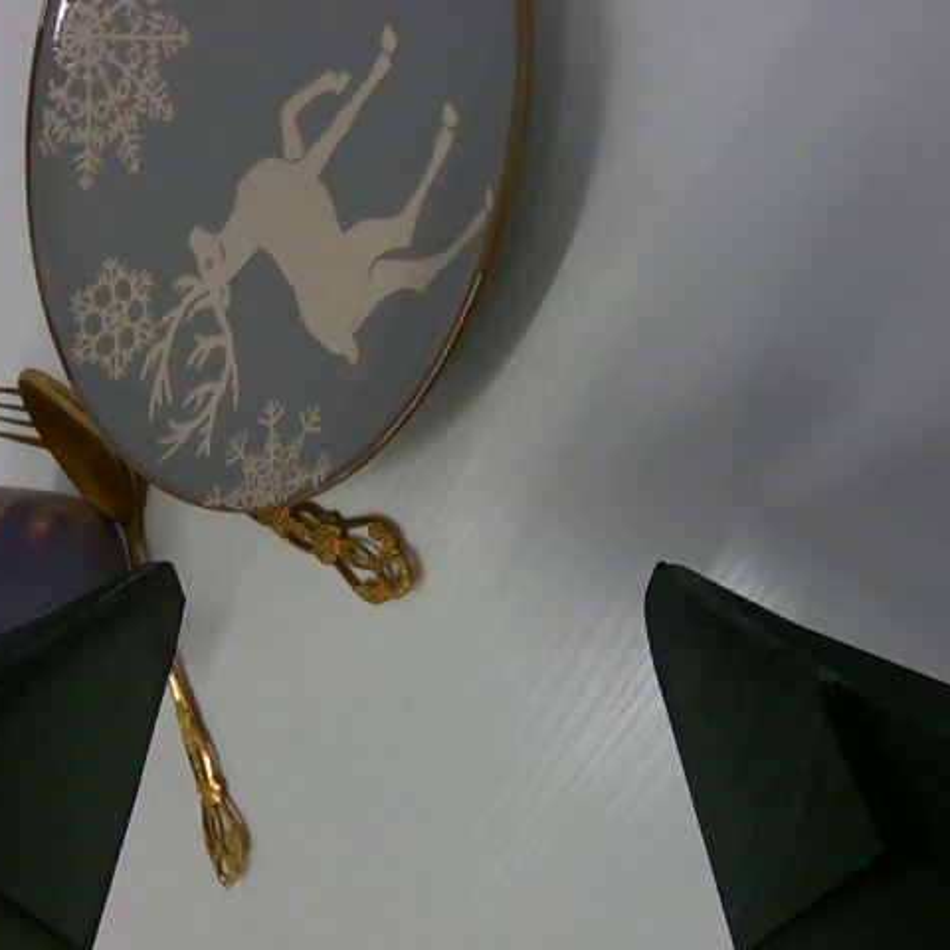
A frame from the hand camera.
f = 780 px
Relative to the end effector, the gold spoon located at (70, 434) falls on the left.
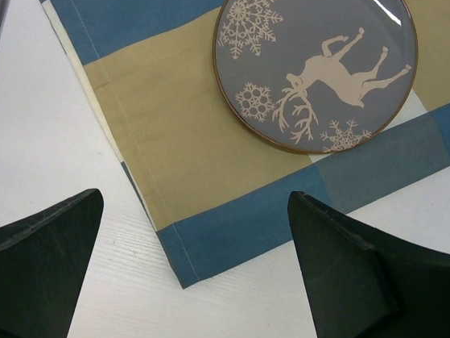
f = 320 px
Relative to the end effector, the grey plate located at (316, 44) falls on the right.
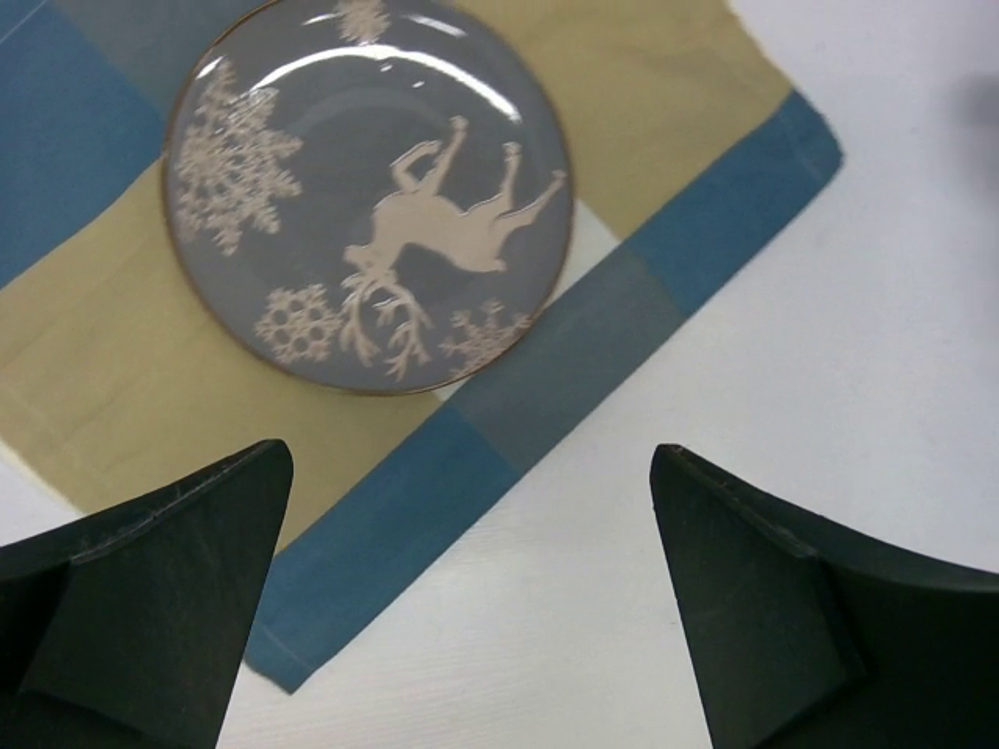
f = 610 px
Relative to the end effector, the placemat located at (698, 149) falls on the right.
